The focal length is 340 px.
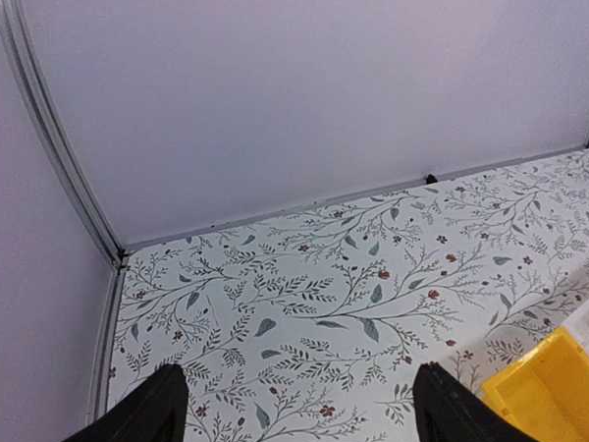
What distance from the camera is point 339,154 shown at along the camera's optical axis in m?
0.55

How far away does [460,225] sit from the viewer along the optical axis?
19.44 inches

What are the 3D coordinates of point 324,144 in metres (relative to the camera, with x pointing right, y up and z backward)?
(0.049, 0.124, -0.537)

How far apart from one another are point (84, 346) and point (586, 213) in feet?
2.92

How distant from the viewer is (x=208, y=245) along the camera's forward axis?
535 millimetres

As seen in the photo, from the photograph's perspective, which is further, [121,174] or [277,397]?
[121,174]

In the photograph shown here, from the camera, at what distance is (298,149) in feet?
1.75

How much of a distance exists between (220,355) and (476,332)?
0.32 meters

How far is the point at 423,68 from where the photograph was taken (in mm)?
481

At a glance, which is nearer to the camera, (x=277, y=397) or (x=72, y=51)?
(x=277, y=397)

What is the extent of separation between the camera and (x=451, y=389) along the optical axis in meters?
0.07

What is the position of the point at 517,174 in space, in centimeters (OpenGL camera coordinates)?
(45.9, 9.4, -57.9)

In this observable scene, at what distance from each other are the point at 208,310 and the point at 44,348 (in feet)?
0.76

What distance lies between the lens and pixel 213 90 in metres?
0.45

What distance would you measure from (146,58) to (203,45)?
82mm

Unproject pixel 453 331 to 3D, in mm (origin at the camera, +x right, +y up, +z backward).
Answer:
(191, -135, -360)

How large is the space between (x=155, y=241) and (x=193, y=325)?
213 millimetres

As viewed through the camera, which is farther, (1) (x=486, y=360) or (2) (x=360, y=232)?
(2) (x=360, y=232)

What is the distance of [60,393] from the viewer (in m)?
0.32

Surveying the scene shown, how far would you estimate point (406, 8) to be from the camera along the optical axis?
41.6cm

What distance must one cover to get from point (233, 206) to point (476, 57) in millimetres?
509
